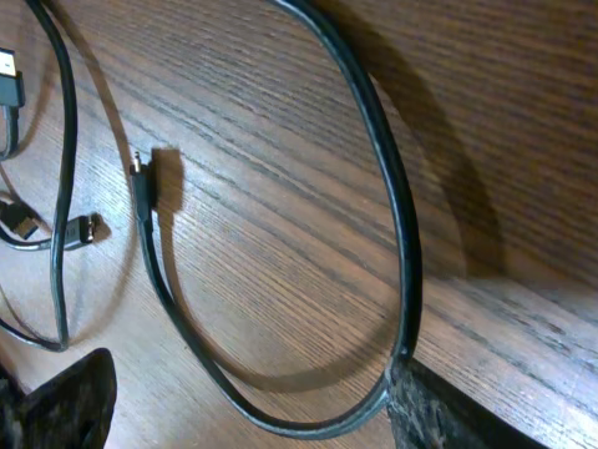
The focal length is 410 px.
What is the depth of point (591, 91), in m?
0.08
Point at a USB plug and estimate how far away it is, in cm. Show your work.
Pixel: (5, 82)
Edges: (1, 49), (7, 106)
Apparent size = sqrt((7 - 1)**2 + (106 - 49)**2) = 57 px
Physical size ~ 3.0 cm
Distance from the camera = focal length * physical size / apparent size = 410 * 3.0 / 57 = 21.6 cm
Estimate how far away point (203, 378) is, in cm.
19.1
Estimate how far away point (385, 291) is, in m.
0.12
